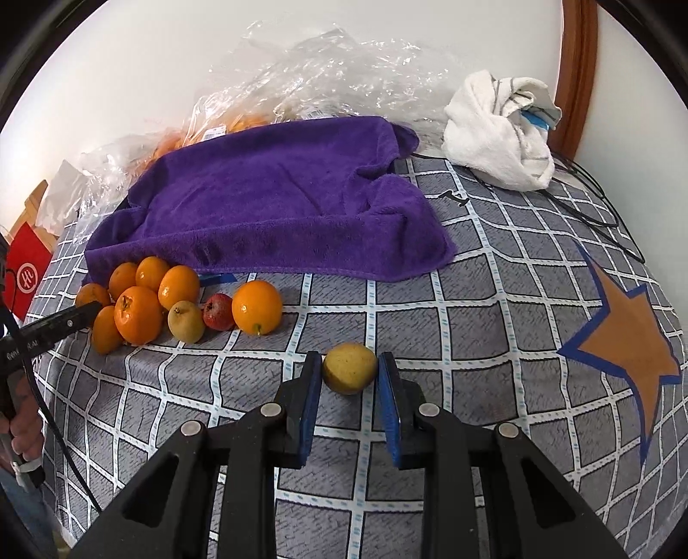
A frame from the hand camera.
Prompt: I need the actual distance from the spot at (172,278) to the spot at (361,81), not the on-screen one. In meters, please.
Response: Roughly 0.365 m in a straight line.

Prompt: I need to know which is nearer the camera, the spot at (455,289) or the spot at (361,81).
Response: The spot at (455,289) is nearer.

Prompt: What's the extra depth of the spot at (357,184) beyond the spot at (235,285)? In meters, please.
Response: Just about 0.037 m.

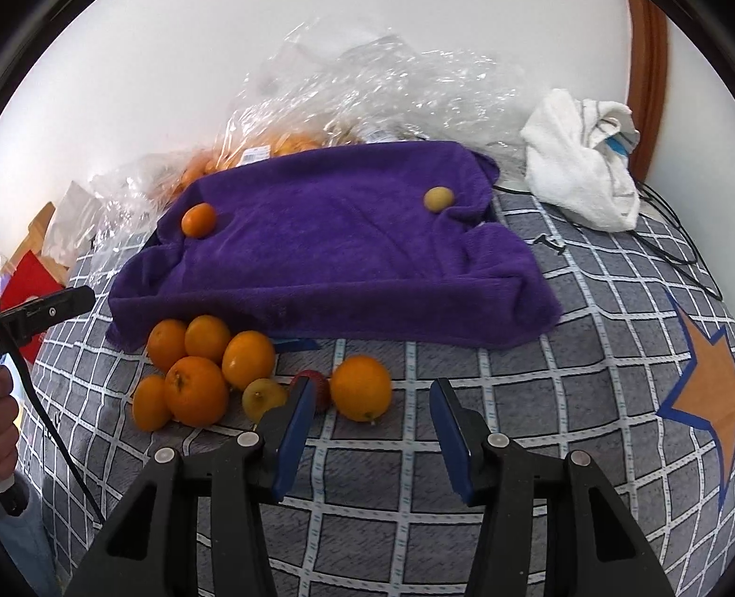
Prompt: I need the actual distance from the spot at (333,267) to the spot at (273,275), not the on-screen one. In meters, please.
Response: Roughly 0.048 m in a straight line.

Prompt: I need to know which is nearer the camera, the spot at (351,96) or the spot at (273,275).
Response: The spot at (273,275) is nearer.

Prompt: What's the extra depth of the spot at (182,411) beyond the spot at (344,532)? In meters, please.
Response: Just about 0.025 m.

